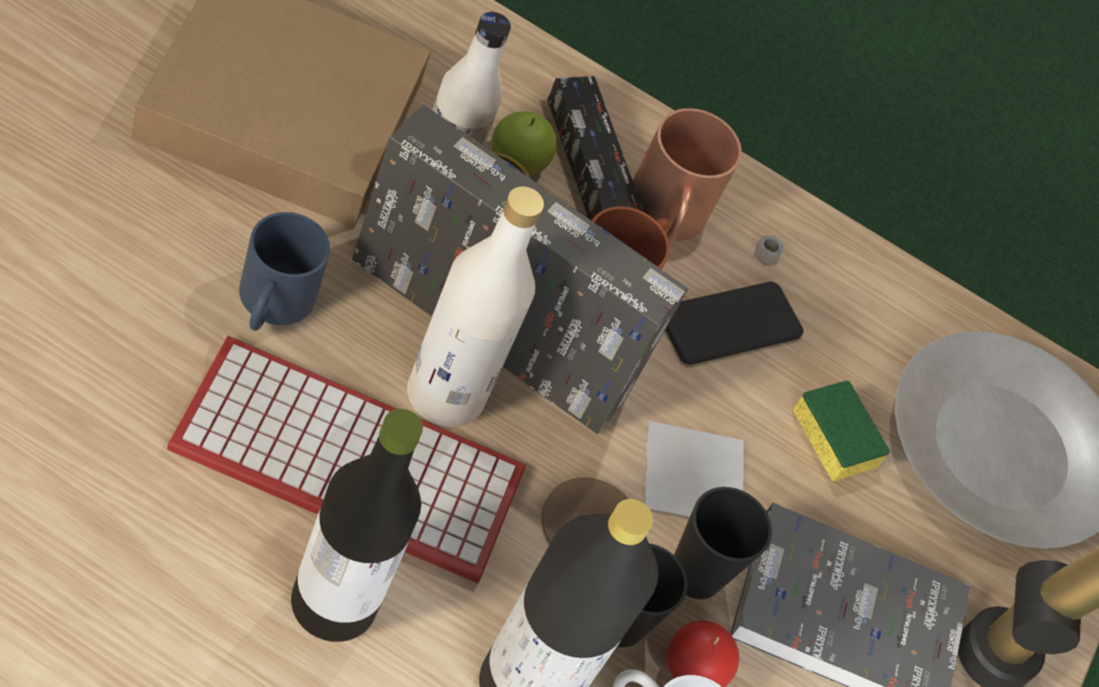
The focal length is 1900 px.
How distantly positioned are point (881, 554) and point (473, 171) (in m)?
0.528

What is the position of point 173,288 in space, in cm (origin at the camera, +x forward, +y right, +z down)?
(178.1, -35.2, -5.2)

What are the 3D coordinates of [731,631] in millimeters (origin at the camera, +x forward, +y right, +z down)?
(1735, 166, 263)

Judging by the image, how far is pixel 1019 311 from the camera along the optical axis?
9.505ft

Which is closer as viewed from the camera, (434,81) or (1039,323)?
(434,81)

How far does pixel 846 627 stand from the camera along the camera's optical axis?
1739mm

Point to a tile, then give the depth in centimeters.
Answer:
[689, 466], 182.0 centimeters

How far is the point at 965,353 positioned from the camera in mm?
1973

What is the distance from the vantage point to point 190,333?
1.759 meters

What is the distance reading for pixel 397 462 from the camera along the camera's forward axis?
1.423 metres

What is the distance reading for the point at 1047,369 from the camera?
1.987m

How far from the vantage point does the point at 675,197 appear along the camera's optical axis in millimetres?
1917

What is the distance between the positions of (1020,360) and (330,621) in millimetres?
811

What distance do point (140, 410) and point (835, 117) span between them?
1.612m

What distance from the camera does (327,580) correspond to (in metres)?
1.545

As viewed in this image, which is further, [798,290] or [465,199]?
[798,290]

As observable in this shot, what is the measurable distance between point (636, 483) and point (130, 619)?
490mm

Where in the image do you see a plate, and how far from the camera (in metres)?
(1003, 437), 1.941 metres

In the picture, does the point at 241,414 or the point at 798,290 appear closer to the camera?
the point at 241,414
